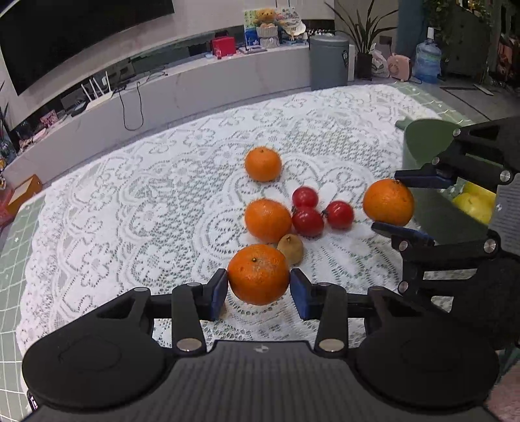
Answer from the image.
Q: If a function returns true when its first argument is nearer the camera, does `check(the orange at <259, 268>, the red fruit at <307, 221>)` return true?
1. no 2. yes
A: 2.
Q: If the red fruit at <307, 221> and the orange at <259, 268> swapped places, would the red fruit at <307, 221> look bigger to the camera afterward?
1. yes 2. no
A: 1.
